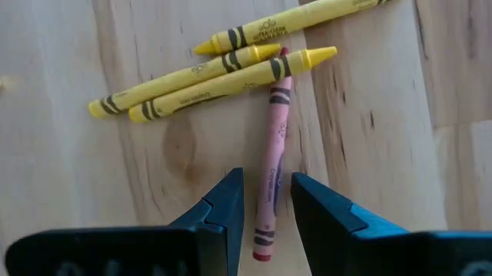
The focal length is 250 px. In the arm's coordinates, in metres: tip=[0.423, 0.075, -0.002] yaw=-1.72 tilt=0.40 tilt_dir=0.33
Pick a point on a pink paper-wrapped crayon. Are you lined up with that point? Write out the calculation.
Pink paper-wrapped crayon: at (274, 169)
Spot straight below the gripper: (274, 180)
Offset right in the image ≈ -0.001 m
Offset up in the image ≈ 0.005 m
Image right, in the arm's axes = (cos(yaw), sin(yaw)) = (cos(-1.72), sin(-1.72)) = (-0.149, -0.989)
Image up, in the arm's axes = (-sin(yaw), cos(yaw)) = (0.989, -0.149)
Move = offset right × image right + offset up × image up = -0.001 × (-0.149, -0.989) + 0.005 × (0.989, -0.149) = (0.005, 0.000) m
Target = tip + move = (0.423, 0.075) + (0.005, 0.000) = (0.428, 0.075) m
Length of the move = √(0.005² + 0.000²) = 0.005 m
Lined up (within 0.02 m)? 0.005 < 0.02, so yes
